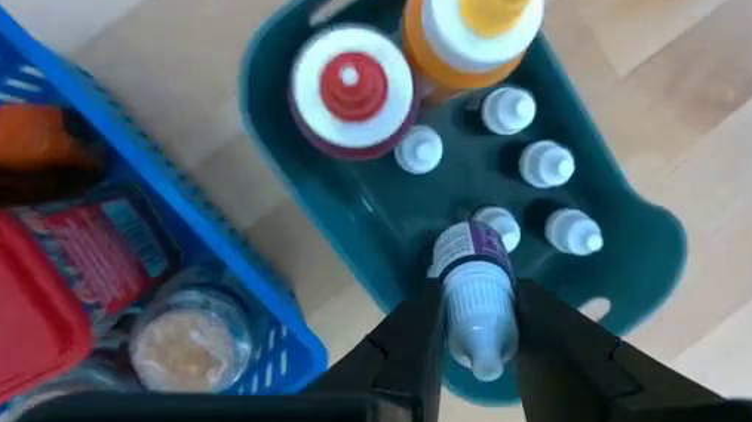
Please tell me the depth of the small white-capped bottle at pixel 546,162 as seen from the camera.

17.6 centimetres

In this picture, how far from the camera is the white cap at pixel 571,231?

18.4 centimetres

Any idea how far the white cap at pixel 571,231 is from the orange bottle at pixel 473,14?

10.4 centimetres

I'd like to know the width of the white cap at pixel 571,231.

2.1 centimetres

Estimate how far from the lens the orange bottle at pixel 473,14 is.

10.4 centimetres

